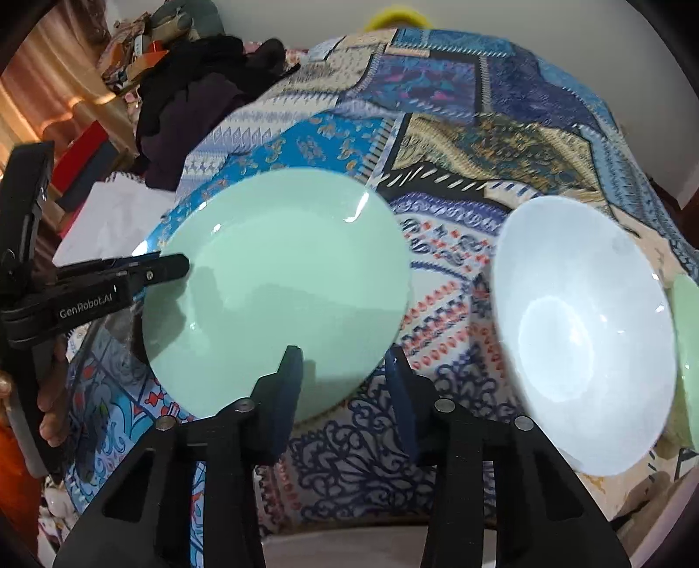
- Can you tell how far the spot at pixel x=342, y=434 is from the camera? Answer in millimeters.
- 107 millimeters.
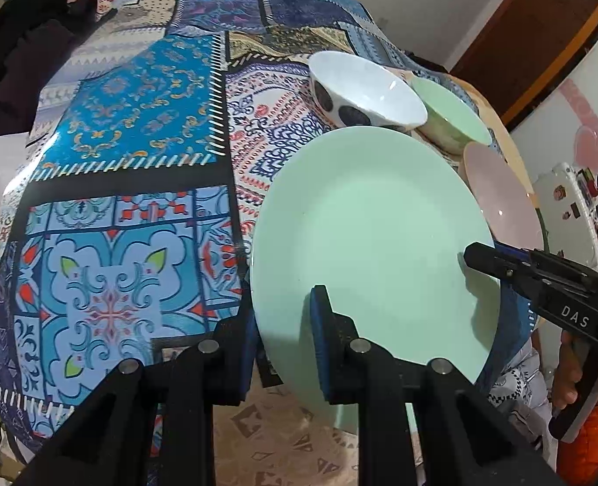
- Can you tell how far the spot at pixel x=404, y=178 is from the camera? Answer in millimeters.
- 168 millimeters.
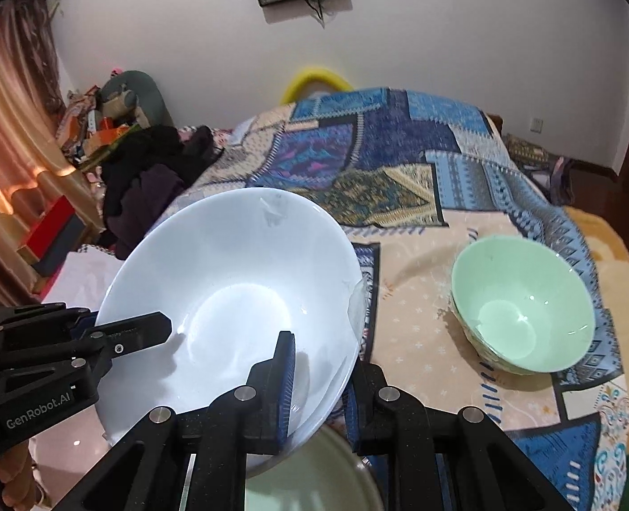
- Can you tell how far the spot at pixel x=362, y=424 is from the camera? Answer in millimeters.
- 65 millimeters.
